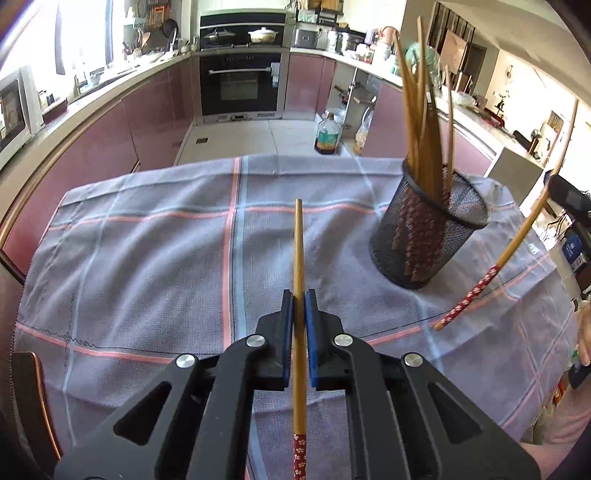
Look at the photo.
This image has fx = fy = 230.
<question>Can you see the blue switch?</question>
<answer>No</answer>
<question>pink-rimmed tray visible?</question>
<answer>No</answer>
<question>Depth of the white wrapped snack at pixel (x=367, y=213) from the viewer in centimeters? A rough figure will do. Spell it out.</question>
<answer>Not found</answer>
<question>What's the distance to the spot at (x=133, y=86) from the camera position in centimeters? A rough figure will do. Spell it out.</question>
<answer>Sixty-one centimetres</answer>
